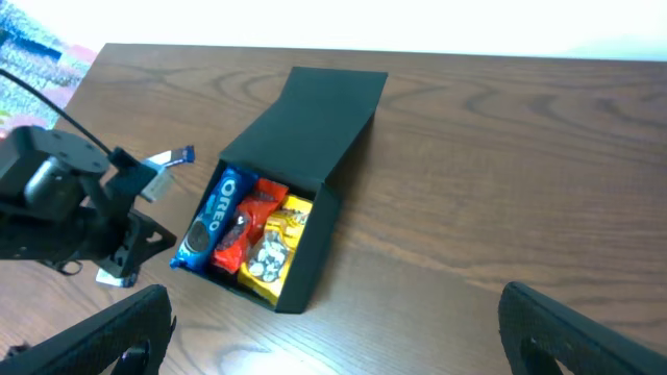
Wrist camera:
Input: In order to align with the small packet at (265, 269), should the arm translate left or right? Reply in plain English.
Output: Looks like left.
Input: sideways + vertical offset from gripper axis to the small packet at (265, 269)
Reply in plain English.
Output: It's 9.5 cm left and 23.7 cm down in the gripper's frame.
